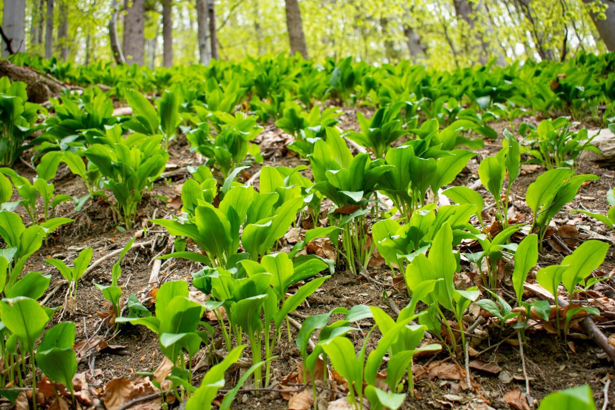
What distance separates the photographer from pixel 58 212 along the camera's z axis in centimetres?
313

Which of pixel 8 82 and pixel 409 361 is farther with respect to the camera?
pixel 8 82

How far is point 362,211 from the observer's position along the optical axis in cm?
192

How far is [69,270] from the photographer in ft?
6.28

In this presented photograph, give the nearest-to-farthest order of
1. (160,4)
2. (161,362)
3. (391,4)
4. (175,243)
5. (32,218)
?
(161,362), (175,243), (32,218), (391,4), (160,4)

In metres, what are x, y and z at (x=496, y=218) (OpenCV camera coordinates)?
(0.99, 0.07, 2.21)

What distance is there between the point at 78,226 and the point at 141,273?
82 cm

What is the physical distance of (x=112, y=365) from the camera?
5.57 ft

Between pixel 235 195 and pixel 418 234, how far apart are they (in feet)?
2.60

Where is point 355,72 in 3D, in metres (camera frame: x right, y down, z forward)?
(0.59, -1.62, 5.16)

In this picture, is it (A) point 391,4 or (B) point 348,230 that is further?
(A) point 391,4

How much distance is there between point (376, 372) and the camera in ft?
4.37

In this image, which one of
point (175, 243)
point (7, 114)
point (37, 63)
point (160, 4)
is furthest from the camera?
point (160, 4)

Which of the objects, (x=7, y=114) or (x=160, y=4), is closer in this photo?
(x=7, y=114)

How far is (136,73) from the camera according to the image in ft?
23.4

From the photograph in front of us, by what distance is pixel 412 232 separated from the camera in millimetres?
1702

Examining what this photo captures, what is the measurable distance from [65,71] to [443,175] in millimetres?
6995

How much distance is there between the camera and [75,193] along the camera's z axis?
3.42 m

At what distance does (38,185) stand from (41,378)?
139cm

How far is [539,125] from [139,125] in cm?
317

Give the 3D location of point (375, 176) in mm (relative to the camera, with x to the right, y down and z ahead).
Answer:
(322, -136, 1984)

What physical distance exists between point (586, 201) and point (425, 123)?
3.71 feet

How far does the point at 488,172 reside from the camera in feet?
7.04
